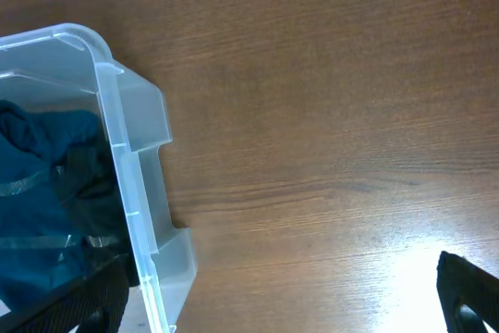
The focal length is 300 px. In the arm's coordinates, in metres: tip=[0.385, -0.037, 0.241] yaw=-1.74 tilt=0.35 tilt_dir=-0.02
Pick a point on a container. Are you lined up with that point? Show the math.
Container: at (48, 68)
Going straight down, the gripper lands at: (281, 177)
Offset right in the picture ≈ -0.199 m
Offset up in the picture ≈ 0.103 m
Picture right, in the arm's axes = (cos(yaw), sin(yaw)) = (cos(-1.74), sin(-1.74)) = (-0.168, -0.986)
Picture up, in the arm's axes = (-sin(yaw), cos(yaw)) = (0.986, -0.168)
Move = offset right * picture right + offset up * picture up = -0.199 * (-0.168, -0.986) + 0.103 * (0.986, -0.168) = (0.135, 0.179) m
New position = tip + move = (0.385, -0.037) + (0.135, 0.179) = (0.520, 0.142) m
Distance to move = sqrt(0.135^2 + 0.179^2) = 0.224 m
Lined up (within 0.02 m)? 0.224 >= 0.02, so no
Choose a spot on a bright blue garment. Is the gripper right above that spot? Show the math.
Bright blue garment: at (24, 140)
Going straight down, the gripper lands at: (281, 177)
Offset right in the picture ≈ -0.234 m
Offset up in the picture ≈ 0.042 m
Picture right, in the arm's axes = (cos(yaw), sin(yaw)) = (cos(-1.74), sin(-1.74)) = (-0.168, -0.986)
Picture up, in the arm's axes = (-sin(yaw), cos(yaw)) = (0.986, -0.168)
Move = offset right * picture right + offset up * picture up = -0.234 * (-0.168, -0.986) + 0.042 * (0.986, -0.168) = (0.081, 0.224) m
New position = tip + move = (0.385, -0.037) + (0.081, 0.224) = (0.466, 0.187) m
Distance to move = sqrt(0.081^2 + 0.224^2) = 0.238 m
Lined up (within 0.02 m)? 0.238 >= 0.02, so no
